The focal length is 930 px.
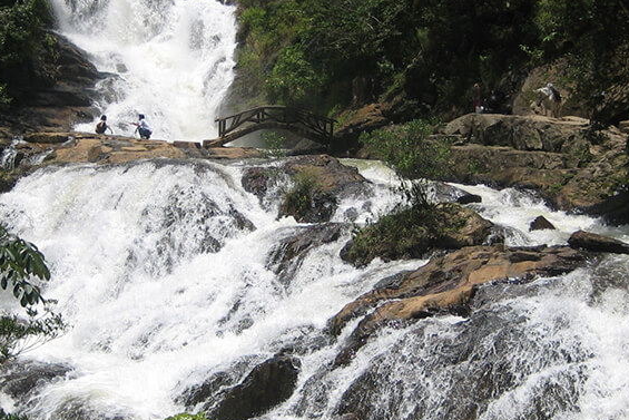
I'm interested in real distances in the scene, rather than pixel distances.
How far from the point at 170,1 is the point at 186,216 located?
56.9ft

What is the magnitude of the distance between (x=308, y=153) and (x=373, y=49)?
3.63 m

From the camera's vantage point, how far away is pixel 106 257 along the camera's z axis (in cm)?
1760

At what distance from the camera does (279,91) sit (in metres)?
28.6

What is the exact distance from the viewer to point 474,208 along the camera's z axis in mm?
16574

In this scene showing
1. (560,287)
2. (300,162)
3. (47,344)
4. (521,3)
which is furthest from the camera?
(521,3)

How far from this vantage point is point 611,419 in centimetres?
931

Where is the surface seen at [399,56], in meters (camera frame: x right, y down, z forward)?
(2.47, -4.46, 27.08)

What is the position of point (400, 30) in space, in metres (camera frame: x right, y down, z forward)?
(2.46, -5.12, 26.64)

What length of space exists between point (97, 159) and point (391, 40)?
9761 mm

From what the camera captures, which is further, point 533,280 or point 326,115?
point 326,115

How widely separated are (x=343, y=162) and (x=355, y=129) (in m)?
3.98

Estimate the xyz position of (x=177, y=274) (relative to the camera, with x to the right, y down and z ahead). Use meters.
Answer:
(-2.48, 1.17, 16.82)

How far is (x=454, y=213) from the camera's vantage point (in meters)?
15.2

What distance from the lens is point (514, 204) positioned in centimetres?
1759

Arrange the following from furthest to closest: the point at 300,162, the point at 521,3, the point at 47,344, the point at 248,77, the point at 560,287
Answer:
the point at 248,77 → the point at 521,3 → the point at 300,162 → the point at 47,344 → the point at 560,287

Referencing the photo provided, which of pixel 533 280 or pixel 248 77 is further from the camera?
pixel 248 77

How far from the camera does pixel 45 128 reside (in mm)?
26859

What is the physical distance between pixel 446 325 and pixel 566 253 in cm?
246

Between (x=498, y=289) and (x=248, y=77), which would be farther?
(x=248, y=77)

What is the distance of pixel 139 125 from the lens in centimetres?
2650

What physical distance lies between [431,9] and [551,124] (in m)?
7.81

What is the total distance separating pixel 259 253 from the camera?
52.7ft
